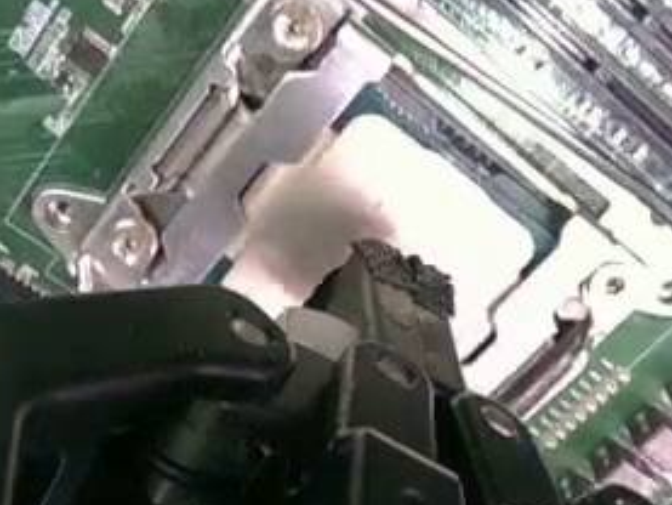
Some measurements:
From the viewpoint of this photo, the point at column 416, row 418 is 0.11 meters away.
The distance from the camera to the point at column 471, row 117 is 0.16 meters.
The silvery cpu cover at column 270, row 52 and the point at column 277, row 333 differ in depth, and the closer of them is the point at column 277, row 333.
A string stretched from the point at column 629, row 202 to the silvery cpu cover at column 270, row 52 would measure 0.07 meters.
